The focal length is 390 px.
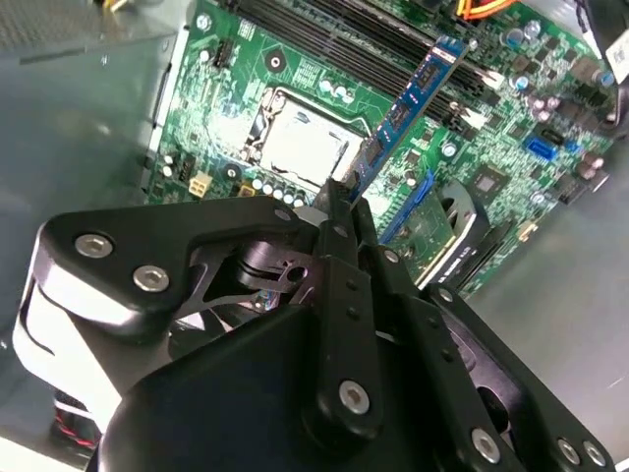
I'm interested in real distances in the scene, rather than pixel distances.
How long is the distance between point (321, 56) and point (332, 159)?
2.33 inches

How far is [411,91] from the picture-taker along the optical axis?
149 mm

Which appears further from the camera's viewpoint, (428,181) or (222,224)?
(428,181)

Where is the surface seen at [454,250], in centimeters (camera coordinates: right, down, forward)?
(6.8, 0.8, 18.9)

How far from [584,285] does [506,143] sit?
0.090 m

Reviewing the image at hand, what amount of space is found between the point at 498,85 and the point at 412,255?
0.097 meters

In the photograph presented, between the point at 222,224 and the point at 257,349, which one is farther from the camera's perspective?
the point at 222,224

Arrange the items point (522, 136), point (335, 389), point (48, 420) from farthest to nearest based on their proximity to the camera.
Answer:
point (522, 136) > point (48, 420) > point (335, 389)

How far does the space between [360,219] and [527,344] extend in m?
0.150

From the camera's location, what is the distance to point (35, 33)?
0.455ft

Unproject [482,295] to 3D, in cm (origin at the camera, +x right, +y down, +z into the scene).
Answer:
(12.2, 4.5, 28.1)

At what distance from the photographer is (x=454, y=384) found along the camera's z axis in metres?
0.078

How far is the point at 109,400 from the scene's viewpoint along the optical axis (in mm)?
66

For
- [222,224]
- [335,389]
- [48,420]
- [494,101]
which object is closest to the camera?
[335,389]

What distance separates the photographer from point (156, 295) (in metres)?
0.070

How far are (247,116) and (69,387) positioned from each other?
0.616 feet

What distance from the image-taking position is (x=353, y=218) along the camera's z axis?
0.501ft

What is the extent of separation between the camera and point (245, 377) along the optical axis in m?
0.068

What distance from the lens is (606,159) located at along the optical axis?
22.0 cm

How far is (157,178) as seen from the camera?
262 mm

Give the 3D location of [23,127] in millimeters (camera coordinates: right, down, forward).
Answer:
(-98, -36, 130)

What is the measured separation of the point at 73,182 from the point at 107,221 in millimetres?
125

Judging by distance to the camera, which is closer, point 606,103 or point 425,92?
point 425,92
